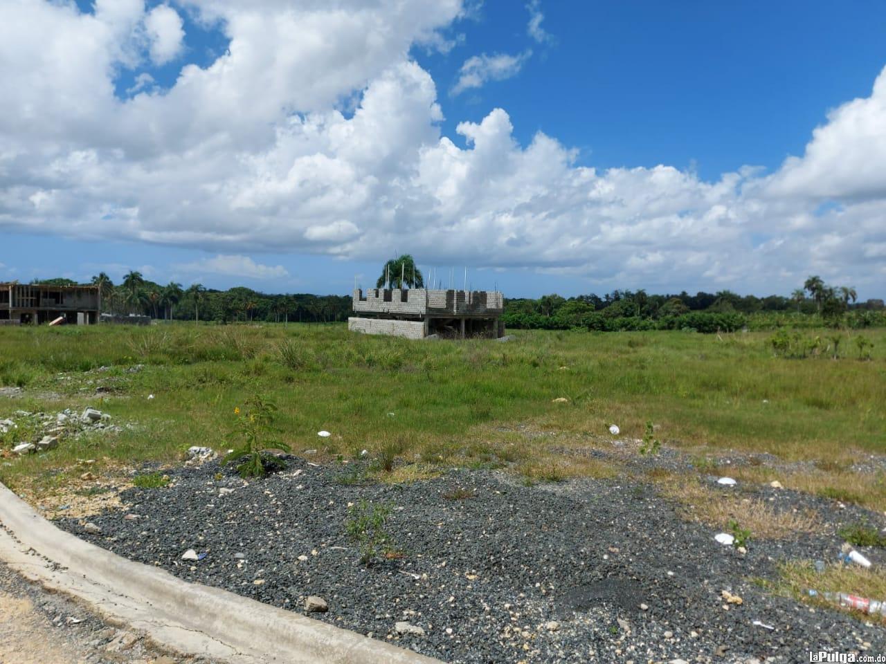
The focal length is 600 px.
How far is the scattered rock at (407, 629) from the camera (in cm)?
318.0
